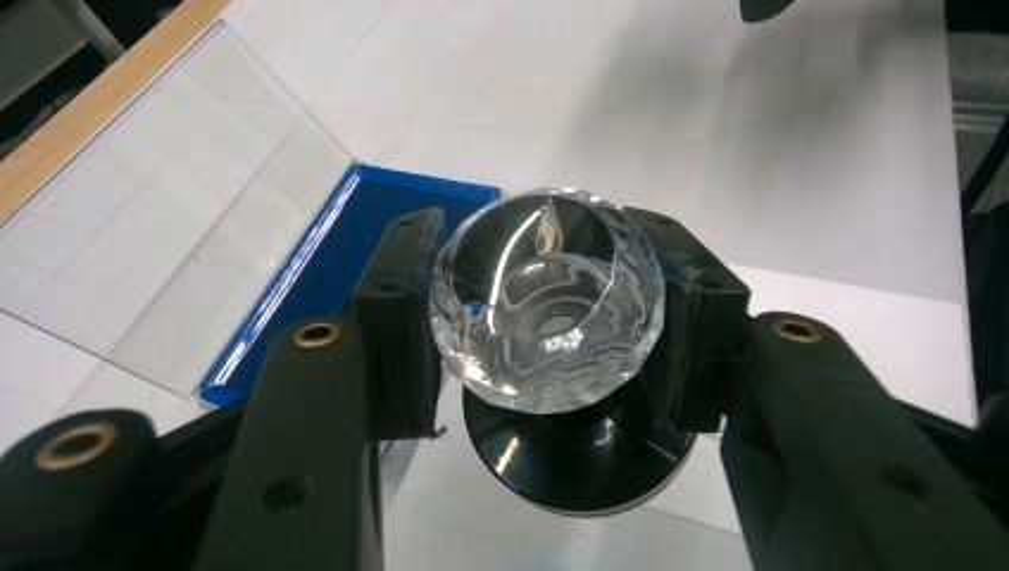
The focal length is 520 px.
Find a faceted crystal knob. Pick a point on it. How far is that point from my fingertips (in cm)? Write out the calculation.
Where the fingertips would meet: pixel (528, 263), depth ~ 10.8 cm
Faceted crystal knob: pixel (548, 289), depth ~ 9.1 cm
Ahead = object depth - fingertip depth = 9.1 - 10.8 = -1.7 cm
Right of the fingertips ~ 0.3 cm
Down from the fingertips ~ 0.5 cm
Straight-line distance = sqrt(ahead**2 + right**2 + down**2) = sqrt((-1.7)**2 + 0.3**2 + 0.5**2) = 1.8 cm
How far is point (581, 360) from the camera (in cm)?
8.6
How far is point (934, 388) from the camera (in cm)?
17.8
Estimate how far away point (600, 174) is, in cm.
25.7
